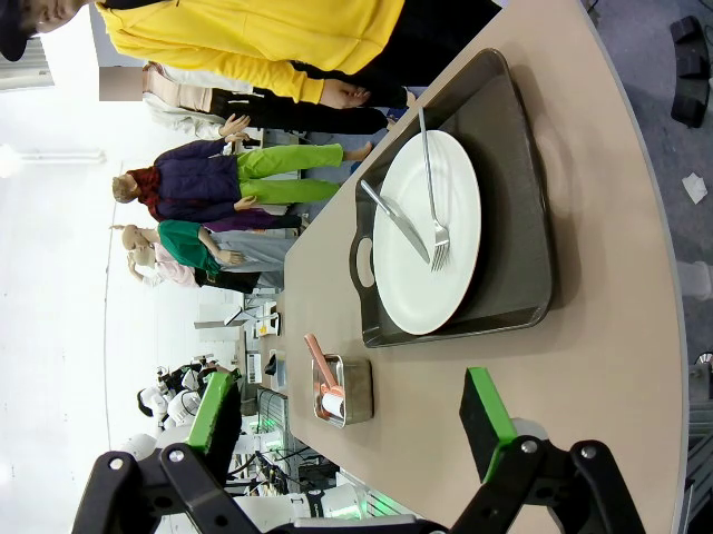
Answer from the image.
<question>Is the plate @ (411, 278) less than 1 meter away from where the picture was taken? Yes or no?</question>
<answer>yes</answer>
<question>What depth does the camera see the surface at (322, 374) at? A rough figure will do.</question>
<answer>I'd say 0.7 meters.</answer>
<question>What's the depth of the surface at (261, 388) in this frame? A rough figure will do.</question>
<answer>The camera is 2.6 meters from the surface at (261, 388).</answer>
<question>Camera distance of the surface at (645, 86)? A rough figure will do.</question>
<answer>That's 0.9 meters.</answer>
